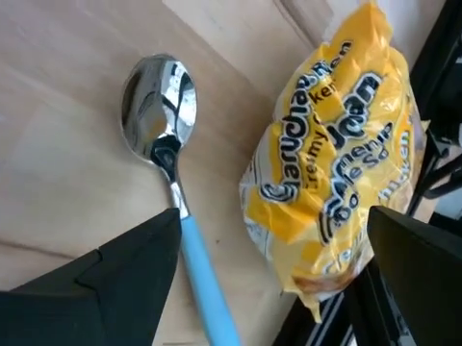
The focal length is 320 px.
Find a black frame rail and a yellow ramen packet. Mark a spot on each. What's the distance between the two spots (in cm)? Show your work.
Black frame rail: at (452, 96), depth ≈ 20.3 cm
Yellow ramen packet: at (342, 164), depth ≈ 12.9 cm
Gap in the image plane ≈ 10.4 cm
Depth gap = 20.3 − 12.9 = 7.4 cm
Distance = √(gap in the image plane² + depth gap²) = √(10.4² + 7.4²) = 12.8 cm
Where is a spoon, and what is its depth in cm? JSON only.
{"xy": [161, 106], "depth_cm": 10.8}
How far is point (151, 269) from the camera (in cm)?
8.3
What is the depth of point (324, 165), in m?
0.125
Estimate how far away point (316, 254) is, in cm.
13.1
